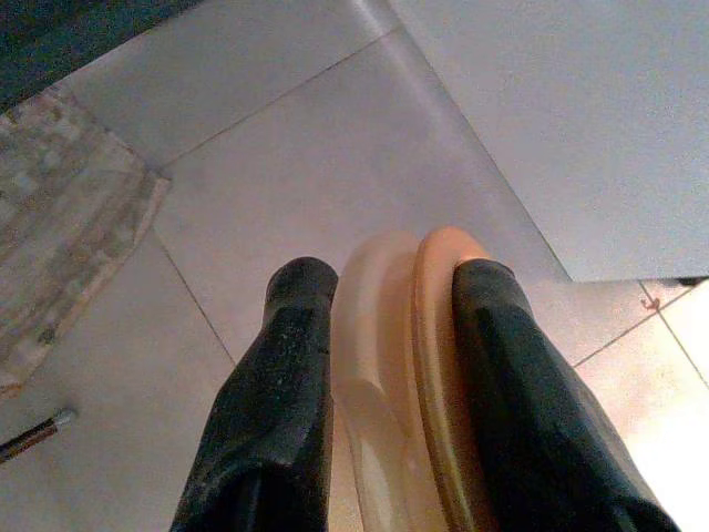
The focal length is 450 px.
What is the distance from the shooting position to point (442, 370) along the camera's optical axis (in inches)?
2.66

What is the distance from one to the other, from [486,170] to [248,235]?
0.375 meters

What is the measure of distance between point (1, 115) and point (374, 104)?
542 millimetres

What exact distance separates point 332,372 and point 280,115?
0.673 metres

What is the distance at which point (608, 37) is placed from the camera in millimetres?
372

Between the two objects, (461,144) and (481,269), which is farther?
(461,144)

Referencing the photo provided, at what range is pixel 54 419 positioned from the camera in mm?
649

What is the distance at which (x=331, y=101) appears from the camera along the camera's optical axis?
27.14 inches

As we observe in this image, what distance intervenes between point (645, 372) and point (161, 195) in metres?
0.780

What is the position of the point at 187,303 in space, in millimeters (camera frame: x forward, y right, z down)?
(669, -254, 59)

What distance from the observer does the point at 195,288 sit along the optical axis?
0.672m

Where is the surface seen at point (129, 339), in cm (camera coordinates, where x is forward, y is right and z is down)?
(66.6, -34.1, 11.4)

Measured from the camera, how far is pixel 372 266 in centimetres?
9.2

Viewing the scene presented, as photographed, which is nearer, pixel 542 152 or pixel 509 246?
pixel 542 152

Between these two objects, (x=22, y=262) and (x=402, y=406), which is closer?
(x=402, y=406)

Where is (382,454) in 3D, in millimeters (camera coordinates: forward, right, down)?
(67, 4, 29)

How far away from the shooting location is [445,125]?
2.263 ft

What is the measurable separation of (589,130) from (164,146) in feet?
1.894

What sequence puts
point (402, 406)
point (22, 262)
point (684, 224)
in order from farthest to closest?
point (22, 262) → point (684, 224) → point (402, 406)

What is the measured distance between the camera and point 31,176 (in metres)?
0.648

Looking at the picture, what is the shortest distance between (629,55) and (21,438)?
0.840 m

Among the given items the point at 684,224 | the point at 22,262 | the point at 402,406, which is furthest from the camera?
the point at 22,262

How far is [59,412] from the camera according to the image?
26.07 inches
